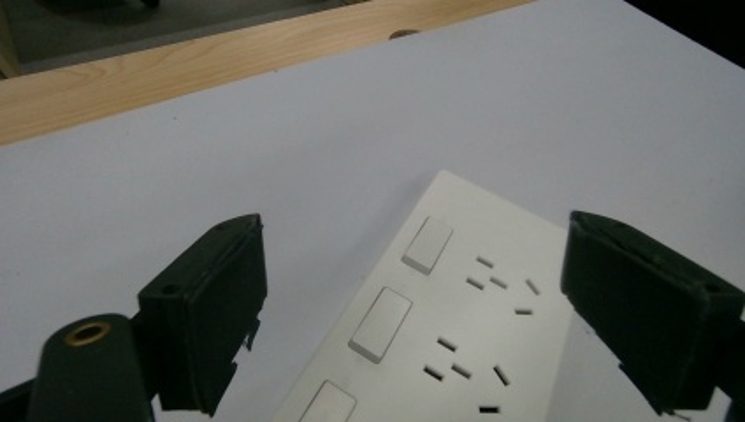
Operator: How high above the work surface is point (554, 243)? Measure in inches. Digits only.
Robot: 1.0
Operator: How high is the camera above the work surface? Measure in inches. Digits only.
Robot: 6.9
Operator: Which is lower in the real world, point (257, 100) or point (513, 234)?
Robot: point (257, 100)
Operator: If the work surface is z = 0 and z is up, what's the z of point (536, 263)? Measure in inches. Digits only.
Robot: 1.0
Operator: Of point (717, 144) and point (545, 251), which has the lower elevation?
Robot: point (717, 144)
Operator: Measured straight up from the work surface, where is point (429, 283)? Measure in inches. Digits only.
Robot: 1.0
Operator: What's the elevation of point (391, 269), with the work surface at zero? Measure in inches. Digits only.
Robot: 1.0
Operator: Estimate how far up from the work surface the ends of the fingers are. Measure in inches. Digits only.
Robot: 3.1
